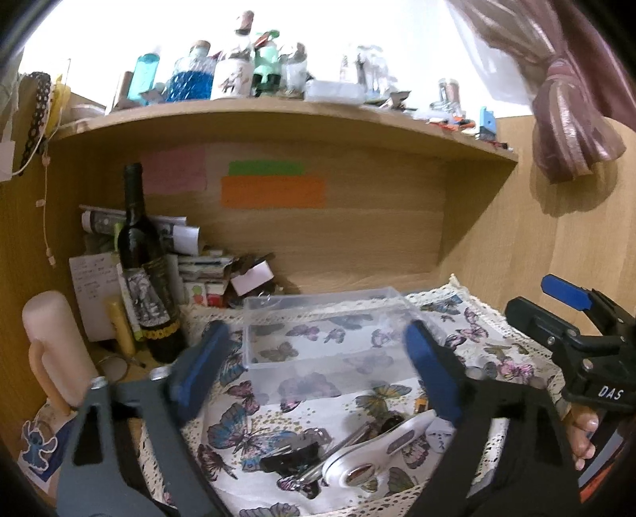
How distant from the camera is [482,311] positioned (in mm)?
432

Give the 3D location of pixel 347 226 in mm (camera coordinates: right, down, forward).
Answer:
(63, -66, 514)

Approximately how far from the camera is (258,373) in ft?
0.761

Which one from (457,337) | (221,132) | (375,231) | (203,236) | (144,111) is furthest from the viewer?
(375,231)

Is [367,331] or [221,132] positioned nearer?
[221,132]

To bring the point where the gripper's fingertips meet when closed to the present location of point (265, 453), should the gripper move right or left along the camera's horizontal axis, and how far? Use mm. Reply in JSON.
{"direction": "left", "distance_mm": 53}

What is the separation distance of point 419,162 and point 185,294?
0.551 m

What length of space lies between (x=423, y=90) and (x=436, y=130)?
0.344 metres

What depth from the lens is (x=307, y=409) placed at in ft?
0.826

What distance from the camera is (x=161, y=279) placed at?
27.9cm

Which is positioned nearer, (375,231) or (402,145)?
(402,145)

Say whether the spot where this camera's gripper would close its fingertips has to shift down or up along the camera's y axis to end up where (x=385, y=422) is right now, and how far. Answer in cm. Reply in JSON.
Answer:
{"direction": "down", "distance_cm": 14.1}

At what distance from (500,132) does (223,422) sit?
26.14 inches

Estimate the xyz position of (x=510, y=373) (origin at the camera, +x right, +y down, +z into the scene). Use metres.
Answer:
(0.310, 0.186, 0.266)

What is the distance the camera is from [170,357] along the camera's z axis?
0.982 ft

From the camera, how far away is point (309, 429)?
223mm

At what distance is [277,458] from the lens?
0.541 ft

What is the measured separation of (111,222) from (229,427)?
330 mm

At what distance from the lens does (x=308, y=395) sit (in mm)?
263

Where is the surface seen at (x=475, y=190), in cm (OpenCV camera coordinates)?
(35.1, -14.8, 44.8)

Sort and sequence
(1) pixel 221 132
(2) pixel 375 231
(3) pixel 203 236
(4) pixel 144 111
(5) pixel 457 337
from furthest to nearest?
(2) pixel 375 231
(3) pixel 203 236
(5) pixel 457 337
(1) pixel 221 132
(4) pixel 144 111

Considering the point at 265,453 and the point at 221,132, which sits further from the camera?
the point at 221,132

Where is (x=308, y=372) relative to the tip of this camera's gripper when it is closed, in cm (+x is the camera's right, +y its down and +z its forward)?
(-1.0, 9.1, 11.6)

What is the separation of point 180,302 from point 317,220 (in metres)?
0.303

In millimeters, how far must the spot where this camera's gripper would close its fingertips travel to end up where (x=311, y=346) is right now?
268

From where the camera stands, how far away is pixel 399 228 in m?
0.545

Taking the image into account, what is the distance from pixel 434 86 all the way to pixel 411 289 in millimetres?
553
